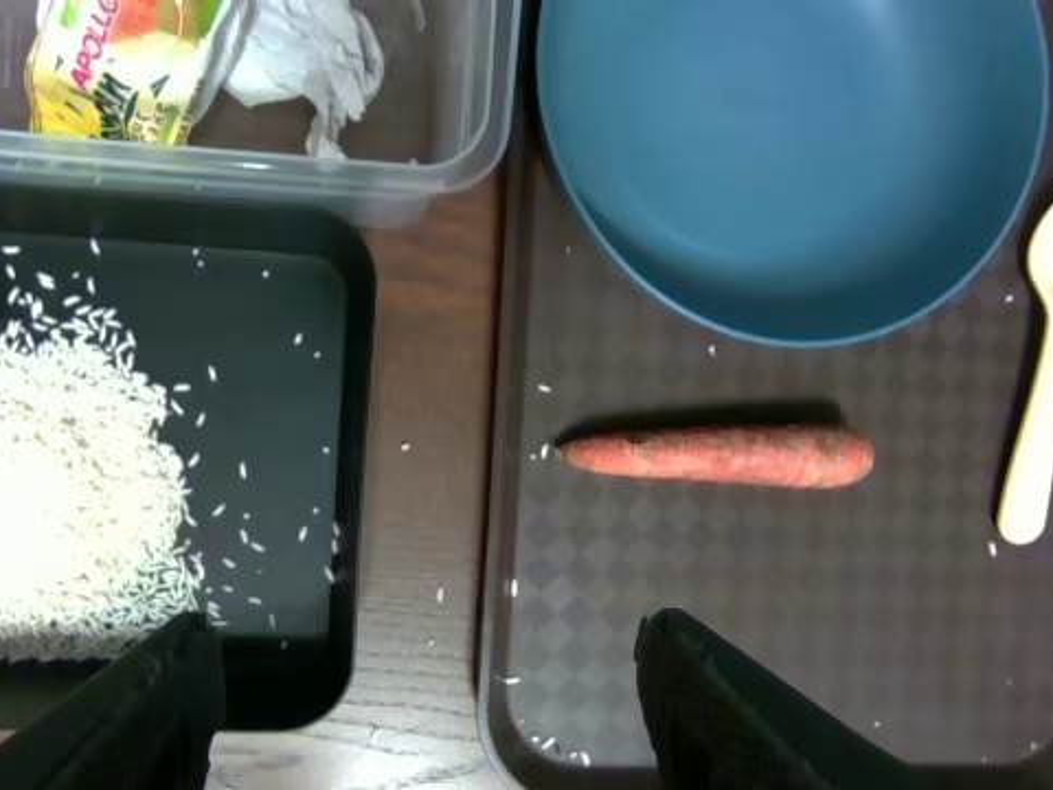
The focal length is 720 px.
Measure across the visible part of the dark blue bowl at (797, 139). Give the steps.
Physical span ≈ 17.9 cm
Opposite edges: (560, 173), (1034, 173)
Apparent span = 1034 − 560 = 474 px
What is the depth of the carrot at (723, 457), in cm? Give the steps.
Physical span ≈ 12.6 cm
Opposite edges: (562, 457), (872, 457)
Apparent span = 872 − 562 = 310 px
Depth = focal length × physical span / apparent span = 720 × 12.6 / 310 = 29.3 cm
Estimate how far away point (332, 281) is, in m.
0.289
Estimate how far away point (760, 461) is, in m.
0.286
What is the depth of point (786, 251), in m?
0.309
